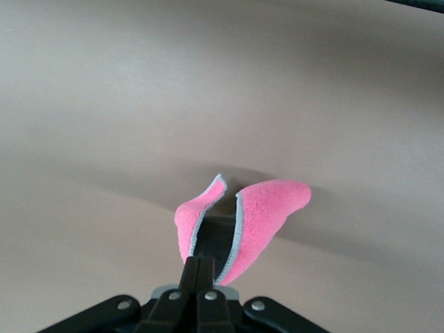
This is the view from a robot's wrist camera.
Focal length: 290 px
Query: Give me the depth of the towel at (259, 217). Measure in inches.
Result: 12 inches
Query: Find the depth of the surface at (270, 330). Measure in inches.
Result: 4 inches
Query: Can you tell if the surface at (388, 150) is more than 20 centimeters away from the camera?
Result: Yes
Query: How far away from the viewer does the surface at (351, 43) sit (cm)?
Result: 40 centimeters
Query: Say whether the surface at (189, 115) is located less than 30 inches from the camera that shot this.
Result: Yes
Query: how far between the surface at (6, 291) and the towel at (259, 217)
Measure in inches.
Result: 21 inches
